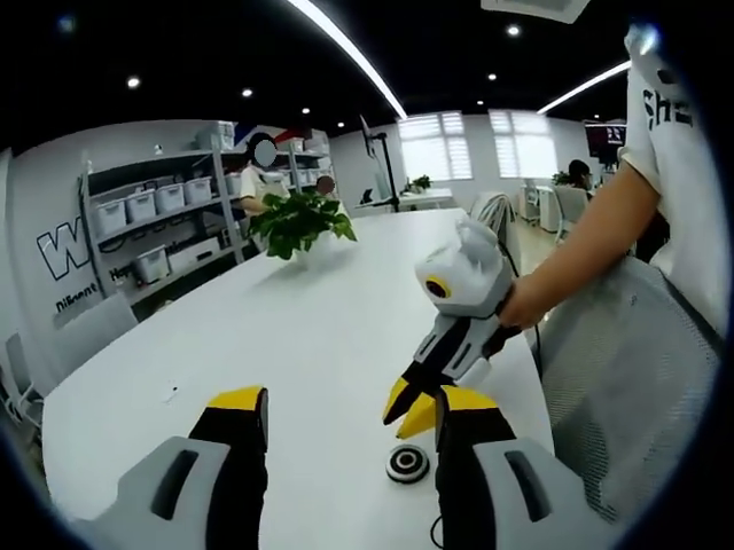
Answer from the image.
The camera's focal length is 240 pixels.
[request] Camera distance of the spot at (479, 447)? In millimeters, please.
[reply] 57 millimeters.
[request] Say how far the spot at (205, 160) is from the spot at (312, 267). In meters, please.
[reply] 2.342 meters.
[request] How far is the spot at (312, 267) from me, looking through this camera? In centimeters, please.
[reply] 87.4 centimeters.
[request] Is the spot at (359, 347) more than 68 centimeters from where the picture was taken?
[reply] No.
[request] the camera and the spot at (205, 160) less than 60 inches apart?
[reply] No.
